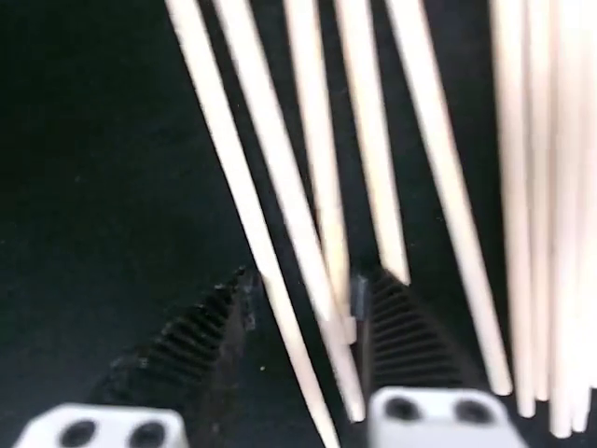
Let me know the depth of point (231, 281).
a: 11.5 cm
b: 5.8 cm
a: 11.5 cm
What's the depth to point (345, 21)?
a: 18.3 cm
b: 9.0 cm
b: 9.0 cm
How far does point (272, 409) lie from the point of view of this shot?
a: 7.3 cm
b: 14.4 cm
b: 14.4 cm
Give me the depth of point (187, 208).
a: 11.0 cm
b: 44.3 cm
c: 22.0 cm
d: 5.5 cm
a: 11.0 cm
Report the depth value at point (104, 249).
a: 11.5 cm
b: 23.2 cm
a: 11.5 cm
